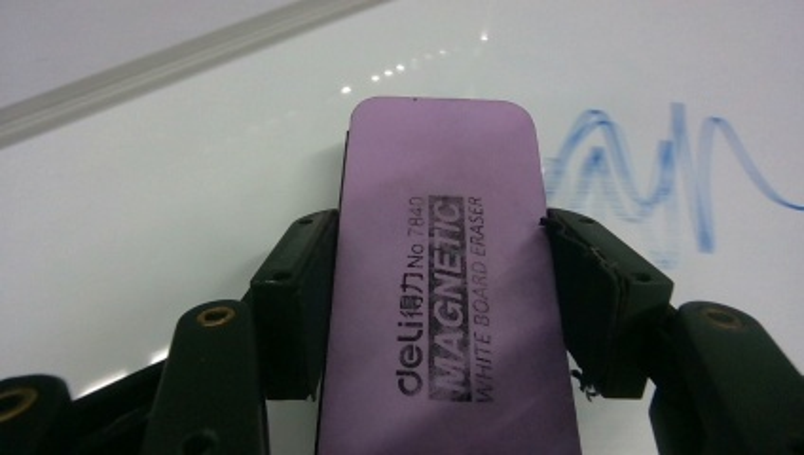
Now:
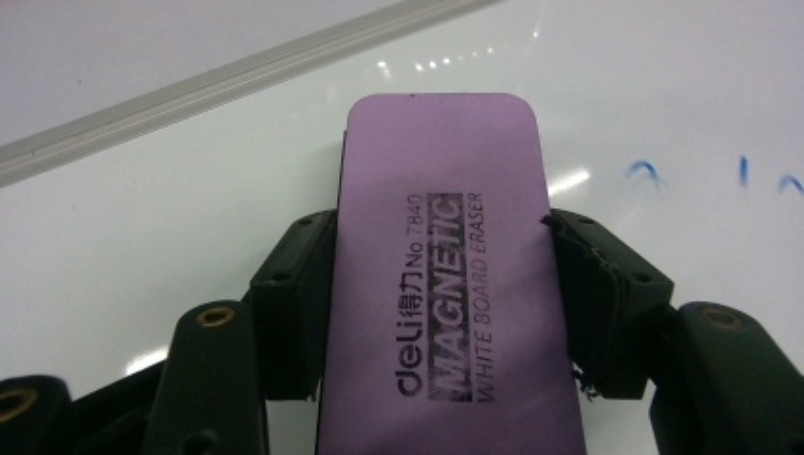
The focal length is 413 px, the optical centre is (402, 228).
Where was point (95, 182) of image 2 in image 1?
[73, 152]
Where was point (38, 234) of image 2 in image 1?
[16, 203]
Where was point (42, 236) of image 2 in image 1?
[21, 205]
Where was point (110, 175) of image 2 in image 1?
[89, 144]
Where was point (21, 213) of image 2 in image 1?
out of view
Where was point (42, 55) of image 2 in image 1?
out of view
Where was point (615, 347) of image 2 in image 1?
on the gripper
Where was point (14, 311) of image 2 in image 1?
out of view
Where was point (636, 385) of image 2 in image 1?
on the gripper
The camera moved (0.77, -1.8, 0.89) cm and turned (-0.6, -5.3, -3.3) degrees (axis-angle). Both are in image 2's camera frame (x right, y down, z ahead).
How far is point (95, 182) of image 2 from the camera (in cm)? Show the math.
Same point in image 1: (73, 152)
Lens distortion: small
Without the rotation = (73, 152) rotated by (0.6, 5.3, 3.3) degrees = (135, 136)
Shift in y = 136 - 182 = -46 px
Pixels from centre = 136 - 228 = -92 px
Depth = (focal length · move down - pixels from centre · move ahead) / shift = (413 · (-1.8) - (-92) · 0.89) / (-46) = (-743.4 - (-81.88)) / (-46) = -661.52 / (-46) = 14.4 cm
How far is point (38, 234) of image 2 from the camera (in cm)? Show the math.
Same point in image 1: (16, 203)
Lens distortion: small
Without the rotation = (16, 203) rotated by (0.6, 5.3, 3.3) degrees = (84, 181)
Shift in y = 181 - 234 = -53 px
Pixels from centre = 181 - 228 = -47 px
Depth = (focal length · move down - pixels from centre · move ahead) / shift = (413 · (-1.8) - (-47) · 0.89) / (-53) = (-743.4 - (-41.83)) / (-53) = -701.57 / (-53) = 13.2 cm
